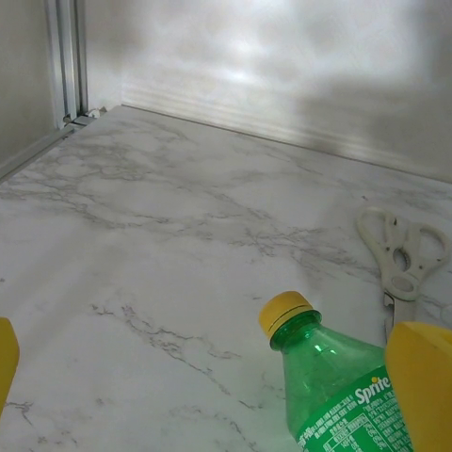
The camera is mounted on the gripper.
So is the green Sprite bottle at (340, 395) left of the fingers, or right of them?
right

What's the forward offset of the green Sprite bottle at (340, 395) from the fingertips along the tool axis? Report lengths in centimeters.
2.8

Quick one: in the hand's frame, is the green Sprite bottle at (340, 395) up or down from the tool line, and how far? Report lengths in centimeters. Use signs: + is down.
6.1

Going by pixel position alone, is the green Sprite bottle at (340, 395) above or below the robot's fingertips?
below

